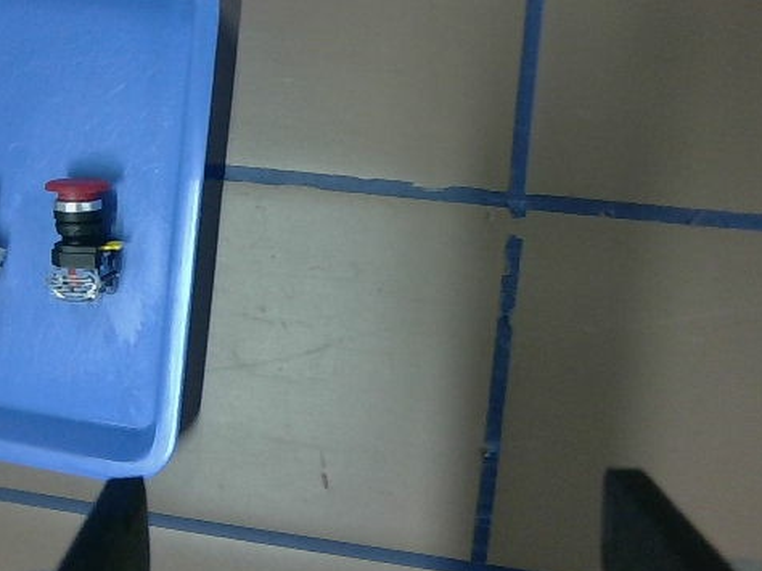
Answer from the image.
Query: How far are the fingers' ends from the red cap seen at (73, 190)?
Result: 0.346 m
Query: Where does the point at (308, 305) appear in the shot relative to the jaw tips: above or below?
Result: above
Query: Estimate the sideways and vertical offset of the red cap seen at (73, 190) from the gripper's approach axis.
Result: 0.161 m left, 0.042 m up
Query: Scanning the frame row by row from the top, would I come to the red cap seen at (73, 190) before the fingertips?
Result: yes
